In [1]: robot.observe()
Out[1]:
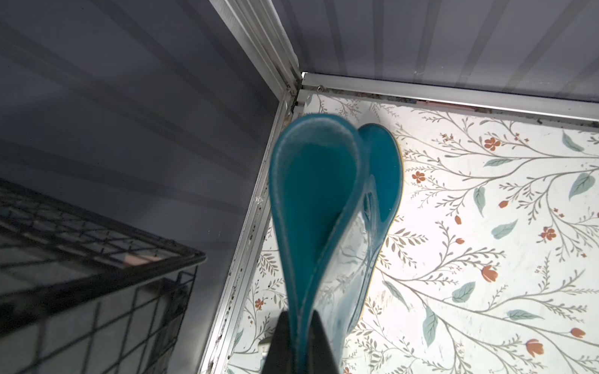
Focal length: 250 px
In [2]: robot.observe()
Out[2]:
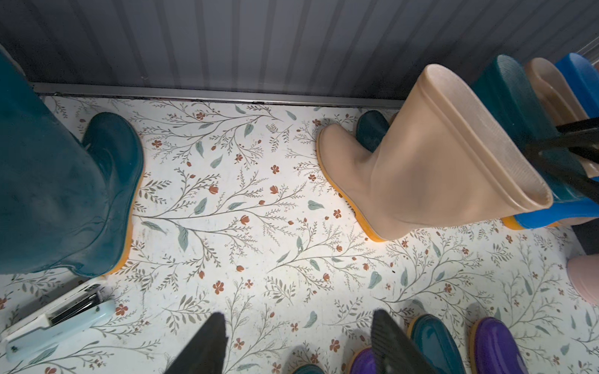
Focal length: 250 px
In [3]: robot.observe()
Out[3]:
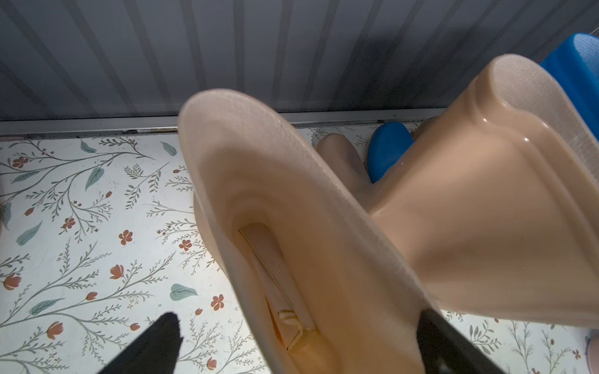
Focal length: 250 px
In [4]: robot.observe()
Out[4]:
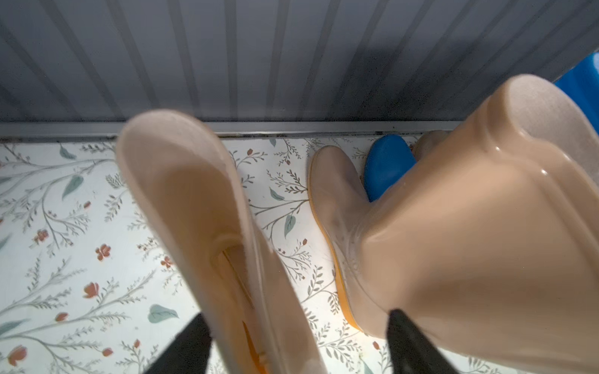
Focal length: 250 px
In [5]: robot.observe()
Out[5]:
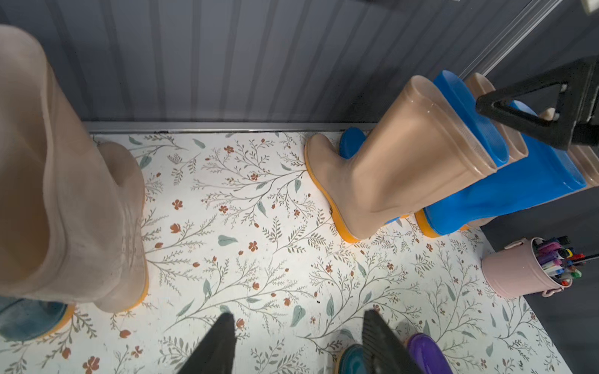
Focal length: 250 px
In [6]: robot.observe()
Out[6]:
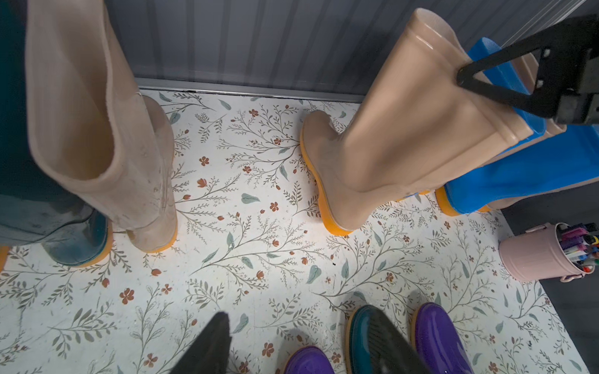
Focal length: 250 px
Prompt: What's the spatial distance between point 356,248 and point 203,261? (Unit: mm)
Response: roughly 264 millimeters

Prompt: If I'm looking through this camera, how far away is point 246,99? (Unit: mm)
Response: roughly 518 millimeters

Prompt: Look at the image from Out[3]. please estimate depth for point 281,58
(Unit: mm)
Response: roughly 357 millimeters

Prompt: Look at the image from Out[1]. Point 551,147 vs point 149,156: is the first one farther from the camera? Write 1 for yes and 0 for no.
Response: 1

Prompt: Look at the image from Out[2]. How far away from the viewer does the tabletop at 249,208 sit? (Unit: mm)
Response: roughly 439 millimeters

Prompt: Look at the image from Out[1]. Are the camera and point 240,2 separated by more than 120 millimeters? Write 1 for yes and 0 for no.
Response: 1

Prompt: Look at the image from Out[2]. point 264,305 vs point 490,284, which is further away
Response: point 490,284

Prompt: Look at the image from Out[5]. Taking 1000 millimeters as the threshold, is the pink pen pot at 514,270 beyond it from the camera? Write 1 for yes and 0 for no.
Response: 0

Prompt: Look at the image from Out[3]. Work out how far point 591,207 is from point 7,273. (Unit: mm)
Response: roughly 514 millimeters

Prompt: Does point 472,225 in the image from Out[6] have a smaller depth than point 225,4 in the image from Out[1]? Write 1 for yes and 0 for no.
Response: 0

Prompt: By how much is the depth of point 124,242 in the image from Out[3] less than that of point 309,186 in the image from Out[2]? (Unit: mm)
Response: 166 millimeters

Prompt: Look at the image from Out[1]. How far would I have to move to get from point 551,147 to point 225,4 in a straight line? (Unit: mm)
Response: roughly 405 millimeters

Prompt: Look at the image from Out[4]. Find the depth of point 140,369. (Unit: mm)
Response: roughly 269 millimeters

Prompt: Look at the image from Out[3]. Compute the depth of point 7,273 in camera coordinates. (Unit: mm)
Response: roughly 285 millimeters

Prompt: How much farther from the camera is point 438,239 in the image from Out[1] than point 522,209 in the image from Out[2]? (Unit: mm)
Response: 72 millimeters

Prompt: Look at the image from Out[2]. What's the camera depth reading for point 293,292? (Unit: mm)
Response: roughly 408 millimeters

